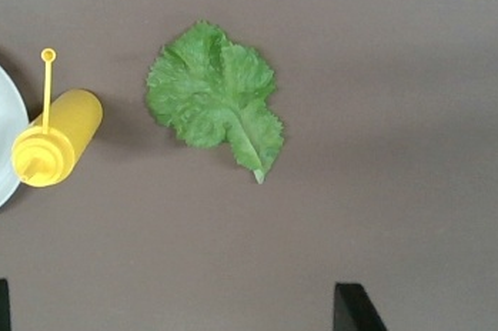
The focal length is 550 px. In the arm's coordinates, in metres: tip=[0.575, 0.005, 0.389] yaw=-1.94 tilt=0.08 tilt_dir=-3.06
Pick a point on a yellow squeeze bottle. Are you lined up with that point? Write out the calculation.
Yellow squeeze bottle: pixel (49, 149)
Going straight down, the gripper lands at: (184, 83)
Error right in the image ≈ -0.098 m
Error up in the image ≈ -0.023 m
Image right, in the arm's axes = (cos(yaw), sin(yaw)) = (cos(-1.94), sin(-1.94)) = (-0.361, -0.933)
Image up, in the arm's axes = (-sin(yaw), cos(yaw)) = (0.933, -0.361)
Move = error right × image right + error up × image up = -0.098 × (-0.361, -0.933) + (-0.023) × (0.933, -0.361) = (0.014, 0.100) m
Goal = tip + move = (0.575, 0.005) + (0.014, 0.100) = (0.589, 0.105) m
Length of the move = √(0.014² + 0.100²) = 0.101 m
Lined up (within 0.02 m)? 0.101 ≥ 0.02, so no
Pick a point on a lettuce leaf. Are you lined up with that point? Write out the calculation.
Lettuce leaf: pixel (211, 84)
Going straight down, the gripper lands at: (184, 83)
Error right in the image ≈ 0.026 m
Error up in the image ≈ -0.002 m
Image right, in the arm's axes = (cos(yaw), sin(yaw)) = (cos(-1.94), sin(-1.94)) = (-0.361, -0.933)
Image up, in the arm's axes = (-sin(yaw), cos(yaw)) = (0.933, -0.361)
Move = error right × image right + error up × image up = 0.026 × (-0.361, -0.933) + (-0.002) × (0.933, -0.361) = (-0.011, -0.024) m
Goal = tip + move = (0.575, 0.005) + (-0.011, -0.024) = (0.564, -0.019) m
Length of the move = √((-0.011)² + (-0.024)²) = 0.026 m
Lined up (within 0.02 m)? 0.026 ≥ 0.02, so no
